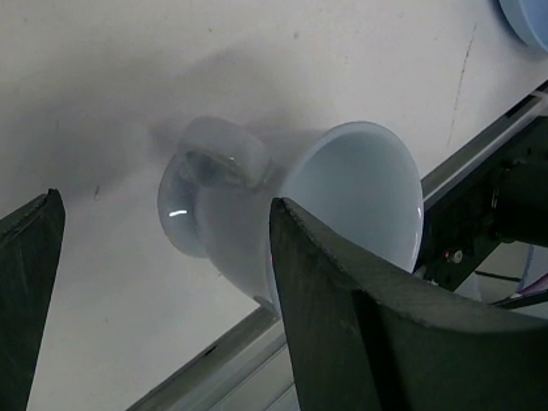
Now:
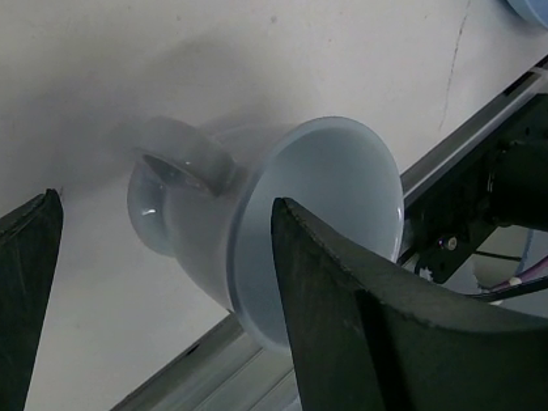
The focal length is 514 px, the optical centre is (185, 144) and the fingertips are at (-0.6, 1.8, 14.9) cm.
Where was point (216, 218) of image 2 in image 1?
[255, 214]
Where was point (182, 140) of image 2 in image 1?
[228, 137]
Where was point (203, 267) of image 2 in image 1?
[239, 263]
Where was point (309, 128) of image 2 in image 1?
[341, 131]
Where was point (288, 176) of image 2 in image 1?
[312, 179]
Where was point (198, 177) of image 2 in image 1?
[240, 172]
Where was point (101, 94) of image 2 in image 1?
[138, 99]
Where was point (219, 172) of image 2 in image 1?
[259, 168]
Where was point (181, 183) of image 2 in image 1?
[218, 181]
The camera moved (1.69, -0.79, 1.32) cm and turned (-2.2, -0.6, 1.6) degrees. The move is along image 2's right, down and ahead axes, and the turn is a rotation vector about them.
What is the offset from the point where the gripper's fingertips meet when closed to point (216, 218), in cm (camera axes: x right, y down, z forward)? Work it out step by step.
In image 1: (255, 214)
Lens distortion: small
Without the rotation = (255, 214) rotated by (2.2, 0.6, -1.6) degrees = (262, 192)
Shift in x = 262 - 216 = 46 px
Pixels from centre = 262 - 185 = 77 px
Depth = (focal length * move right - pixels from centre * move ahead) / shift = (514 * 1.69 - 77 * 1.32) / 46 = (868.66 - 101.64) / 46 = 767.02 / 46 = 16.7 cm
Right of the camera = (x - centre x) * depth / focal length = (216 - 185) * 16.7 / 514 = 1.0 cm
Down from the camera = (y - centre y) * depth / focal length = (218 - 144) * 16.7 / 514 = 2.4 cm
Offset = (right, down, depth) - fingertips = (1.0, 2.4, 16.7) - (-0.6, 1.8, 14.9) = (1.6, 0.6, 1.8) cm
Would the fingertips close on that exact spot? maybe
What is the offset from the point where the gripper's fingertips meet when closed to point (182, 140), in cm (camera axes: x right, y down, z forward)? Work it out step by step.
In image 1: (228, 137)
Lens distortion: small
Without the rotation = (228, 137) rotated by (2.2, 0.6, -1.6) degrees = (233, 116)
Shift in x = 233 - 182 = 51 px
Pixels from centre = 233 - 185 = 48 px
Depth = (focal length * move right - pixels from centre * move ahead) / shift = (514 * 1.69 - 48 * 1.32) / 51 = (868.66 - 63.36) / 51 = 805.3 / 51 = 15.8 cm
Right of the camera = (x - centre x) * depth / focal length = (182 - 185) * 15.8 / 514 = -0.1 cm
Down from the camera = (y - centre y) * depth / focal length = (140 - 144) * 15.8 / 514 = -0.1 cm
Offset = (right, down, depth) - fingertips = (-0.1, -0.1, 15.8) - (-0.6, 1.8, 14.9) = (0.5, -1.9, 0.9) cm
Would the fingertips close on that exact spot? no
